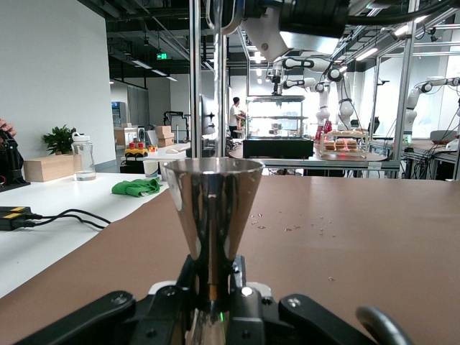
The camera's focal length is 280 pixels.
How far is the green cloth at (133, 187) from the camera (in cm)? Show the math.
Actual size ~ 17.0 cm
Endpoints: (111, 189), (159, 186)
Apparent size = sqrt((159 - 111)**2 + (189 - 186)**2) = 48 px
Depth = focal length * actual size / apparent size = 280 * 17.0 / 48 = 99.2 cm
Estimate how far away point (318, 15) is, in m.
0.241
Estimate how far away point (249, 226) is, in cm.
66.4
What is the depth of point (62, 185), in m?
1.121
